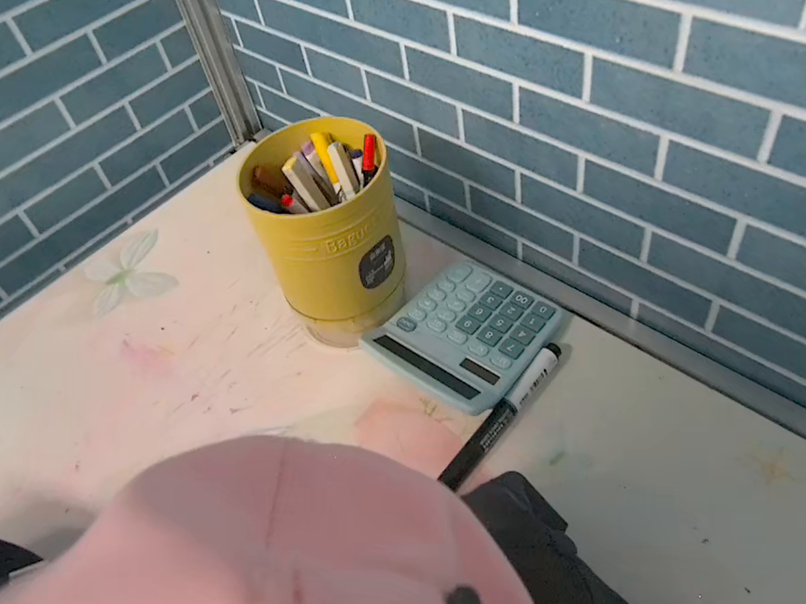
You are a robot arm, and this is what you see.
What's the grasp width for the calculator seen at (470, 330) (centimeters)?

11.7 cm

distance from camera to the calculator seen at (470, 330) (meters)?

0.518 m

